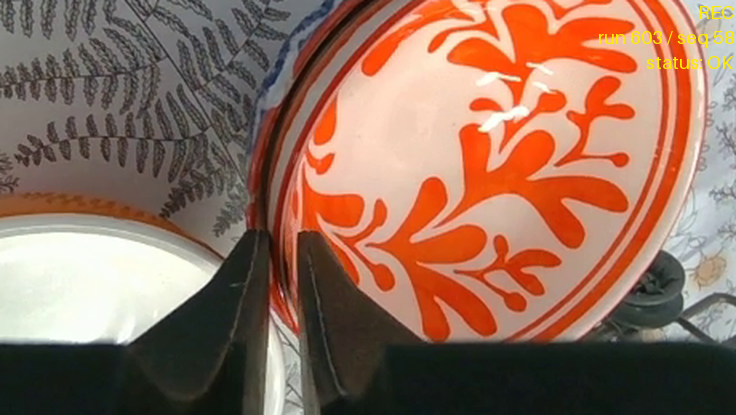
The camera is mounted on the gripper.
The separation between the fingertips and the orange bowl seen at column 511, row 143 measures 76 mm.
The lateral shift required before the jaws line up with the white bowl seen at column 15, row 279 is 73 mm to the left.
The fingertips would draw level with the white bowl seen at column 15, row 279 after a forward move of 10 mm.
